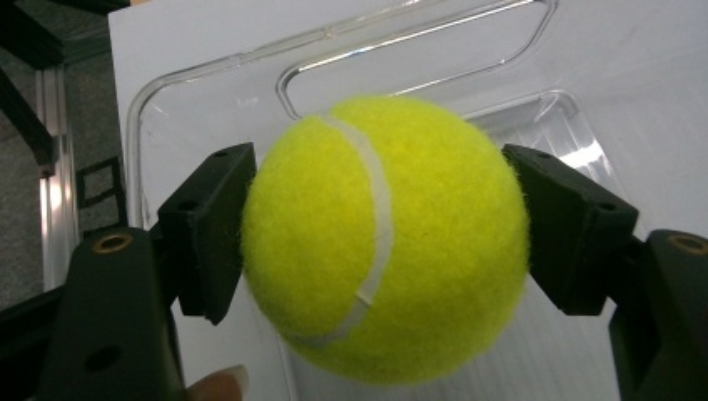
Please compute the straight-line distance between point (451, 39) and the yellow tennis ball located at (384, 243).
A: 0.56 m B: 0.28 m C: 0.14 m D: 0.07 m
Answer:
C
Please compute the straight-line distance between point (622, 375) and point (600, 353).
A: 0.01 m B: 0.08 m C: 0.04 m D: 0.02 m
Answer:
B
Please compute the straight-line distance between point (266, 96) and point (75, 276).
A: 0.23 m B: 0.13 m
Answer:
B
Please compute the straight-line distance between point (645, 22) and point (647, 249).
A: 0.16 m B: 0.29 m C: 0.53 m D: 0.08 m
Answer:
A
Depth ordering question: point (645, 22) in front of the yellow tennis ball located at (384, 243) relative to the camera?
A: Yes B: No
Answer:
B
Has point (451, 39) got more than 0.12 m of space between it and the camera?
A: Yes B: No
Answer:
A
